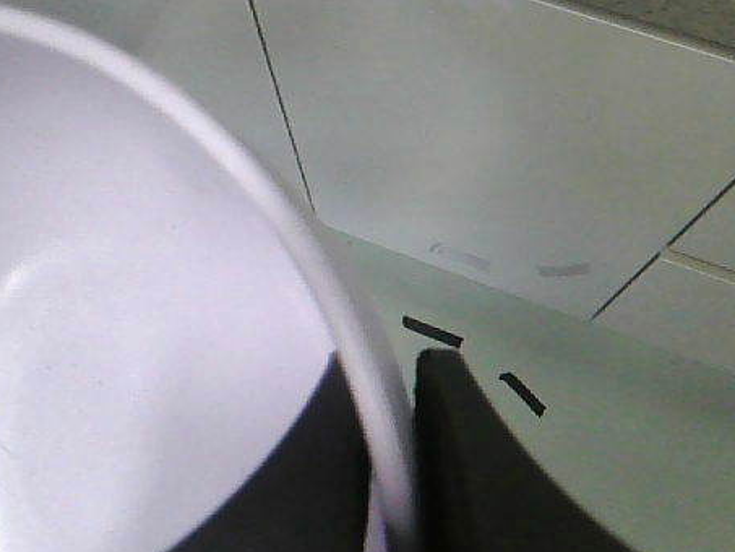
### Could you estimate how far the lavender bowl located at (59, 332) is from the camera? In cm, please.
16.2 centimetres.

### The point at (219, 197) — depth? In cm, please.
14.4 centimetres.

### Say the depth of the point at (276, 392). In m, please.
0.148 metres.

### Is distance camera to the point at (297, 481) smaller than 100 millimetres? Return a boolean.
True

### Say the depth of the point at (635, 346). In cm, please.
116.9 centimetres.

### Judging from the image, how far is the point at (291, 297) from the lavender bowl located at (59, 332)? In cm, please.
5.0 centimetres.

